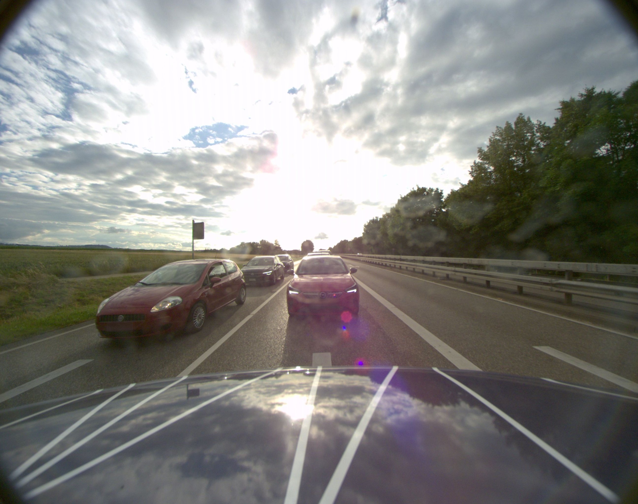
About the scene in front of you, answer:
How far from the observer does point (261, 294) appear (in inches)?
365

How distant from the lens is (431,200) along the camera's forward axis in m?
39.5

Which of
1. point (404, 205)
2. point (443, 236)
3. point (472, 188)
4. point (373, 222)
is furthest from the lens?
point (373, 222)

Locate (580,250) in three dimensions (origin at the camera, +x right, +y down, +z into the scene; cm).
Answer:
(1826, -29, 1575)

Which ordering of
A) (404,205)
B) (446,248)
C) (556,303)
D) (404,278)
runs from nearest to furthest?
(556,303)
(404,278)
(446,248)
(404,205)

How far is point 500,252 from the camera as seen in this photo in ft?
76.1

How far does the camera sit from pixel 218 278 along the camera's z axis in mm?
6798

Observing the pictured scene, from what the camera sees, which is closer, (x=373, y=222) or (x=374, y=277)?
(x=374, y=277)

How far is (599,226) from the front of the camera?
15.4 metres

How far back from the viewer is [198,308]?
461 cm

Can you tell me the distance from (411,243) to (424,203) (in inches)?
374

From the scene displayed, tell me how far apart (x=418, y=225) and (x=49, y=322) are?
39750 mm

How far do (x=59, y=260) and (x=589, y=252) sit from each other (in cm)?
3766

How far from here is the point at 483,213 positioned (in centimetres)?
2182

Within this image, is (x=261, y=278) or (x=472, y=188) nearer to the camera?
(x=261, y=278)

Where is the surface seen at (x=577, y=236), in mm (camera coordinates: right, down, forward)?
(17547, -1220, 15297)

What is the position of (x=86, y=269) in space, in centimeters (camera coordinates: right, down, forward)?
(-1445, 89, 1384)

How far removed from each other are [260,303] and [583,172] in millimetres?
19416

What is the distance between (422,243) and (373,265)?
62.9ft

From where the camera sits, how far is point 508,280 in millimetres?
6823

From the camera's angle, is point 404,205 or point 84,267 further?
point 404,205

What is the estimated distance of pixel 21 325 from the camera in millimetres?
6368

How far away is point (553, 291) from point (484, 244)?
24270mm
